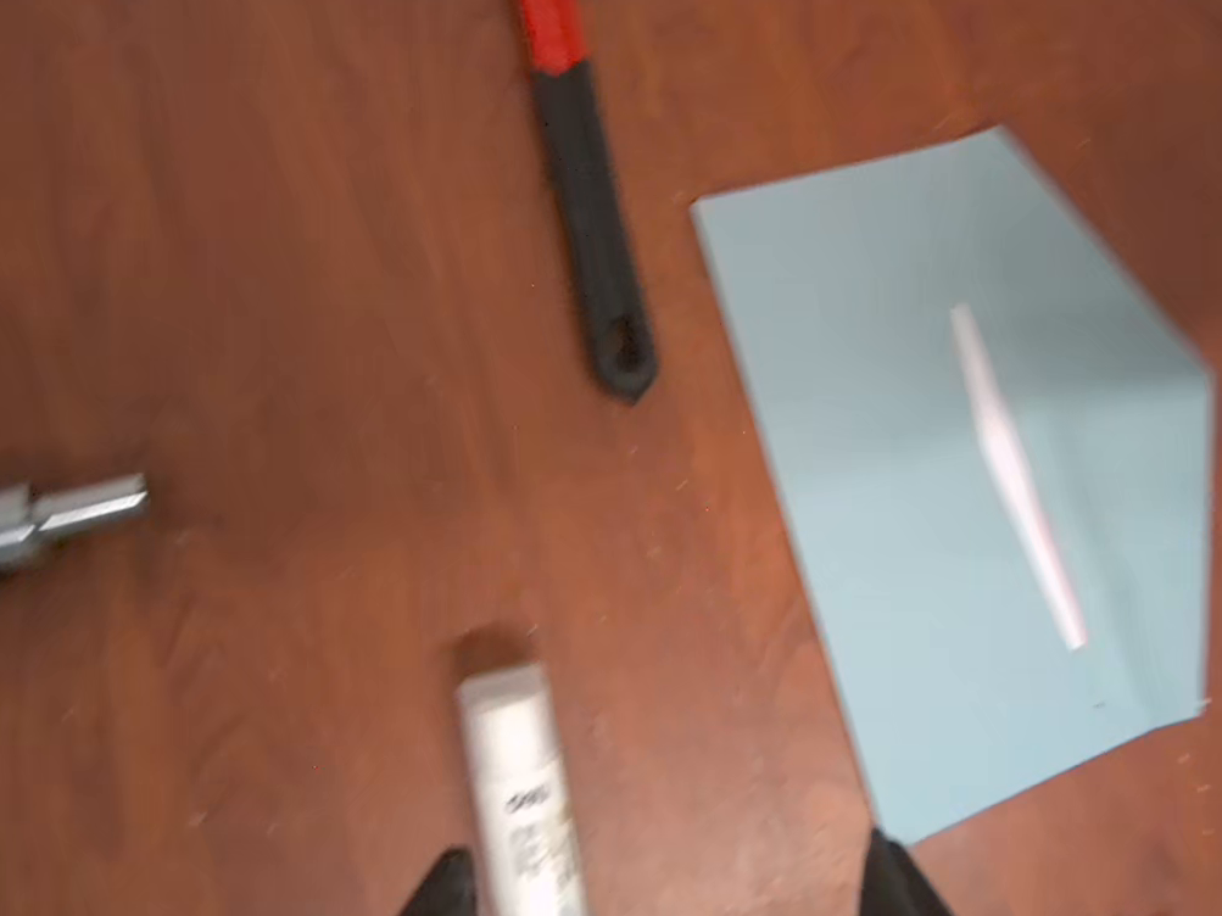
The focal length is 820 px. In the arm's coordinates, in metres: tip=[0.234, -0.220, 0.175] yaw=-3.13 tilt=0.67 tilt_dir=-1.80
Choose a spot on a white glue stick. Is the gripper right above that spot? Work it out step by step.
White glue stick: pixel (505, 702)
Spot straight below the gripper: (563, 692)
Error right in the picture ≈ -0.018 m
Error up in the picture ≈ 0.000 m
Picture right, in the arm's axes = (cos(yaw), sin(yaw)) = (cos(-3.13), sin(-3.13)) = (-1.000, -0.012)
Picture up, in the arm's axes = (-sin(yaw), cos(yaw)) = (0.012, -1.000)
Move = error right × picture right + error up × picture up = -0.018 × (-1.000, -0.012) + 0.000 × (0.012, -1.000) = (0.018, 0.000) m
New position = tip + move = (0.234, -0.220) + (0.018, 0.000) = (0.252, -0.220) m
Distance to move = √(0.018² + 0.000²) = 0.018 m
Lined up (within 0.02 m)? 0.018 < 0.02, so yes
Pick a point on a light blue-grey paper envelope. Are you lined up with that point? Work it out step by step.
Light blue-grey paper envelope: pixel (846, 255)
Spot straight below the gripper: (563, 692)
Error right in the picture ≈ 0.104 m
Error up in the picture ≈ 0.145 m
Picture right, in the arm's axes = (cos(yaw), sin(yaw)) = (cos(-3.13), sin(-3.13)) = (-1.000, -0.012)
Picture up, in the arm's axes = (-sin(yaw), cos(yaw)) = (0.012, -1.000)
Move = error right × picture right + error up × picture up = 0.104 × (-1.000, -0.012) + 0.145 × (0.012, -1.000) = (-0.102, -0.146) m
New position = tip + move = (0.234, -0.220) + (-0.102, -0.146) = (0.132, -0.366) m
Distance to move = √((-0.102)² + (-0.146)²) = 0.178 m
Lined up (within 0.02 m)? 0.178 ≥ 0.02, so no
